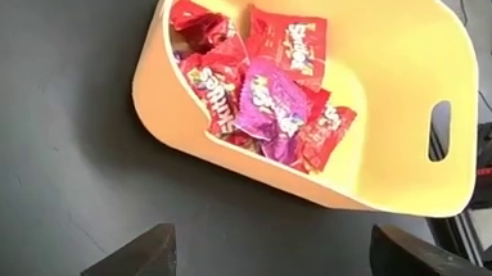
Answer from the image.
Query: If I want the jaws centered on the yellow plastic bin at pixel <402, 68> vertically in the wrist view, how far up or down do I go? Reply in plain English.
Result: 0.3 inches up in the wrist view.
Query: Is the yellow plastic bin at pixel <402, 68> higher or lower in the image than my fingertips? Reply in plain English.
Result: In the image, the yellow plastic bin at pixel <402, 68> appears higher than the fingertips.
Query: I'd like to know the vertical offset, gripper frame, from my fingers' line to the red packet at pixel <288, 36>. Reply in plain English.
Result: I'd say 1.5 inches up.
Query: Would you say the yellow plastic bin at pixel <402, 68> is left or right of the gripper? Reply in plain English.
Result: Confirmed: right.
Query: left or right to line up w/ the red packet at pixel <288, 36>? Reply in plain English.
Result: Hmm, right.
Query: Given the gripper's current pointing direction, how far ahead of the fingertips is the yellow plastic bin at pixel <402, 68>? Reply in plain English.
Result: Around 12.8 inches to go.
